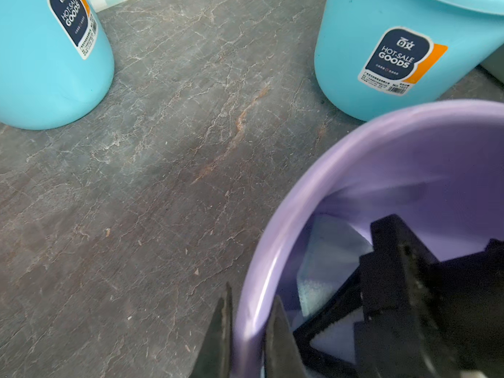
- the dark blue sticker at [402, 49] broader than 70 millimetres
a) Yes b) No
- b)
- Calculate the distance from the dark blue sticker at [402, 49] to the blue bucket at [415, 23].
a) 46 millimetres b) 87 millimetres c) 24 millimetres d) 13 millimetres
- c)
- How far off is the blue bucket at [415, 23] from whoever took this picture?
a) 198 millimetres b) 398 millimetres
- a)
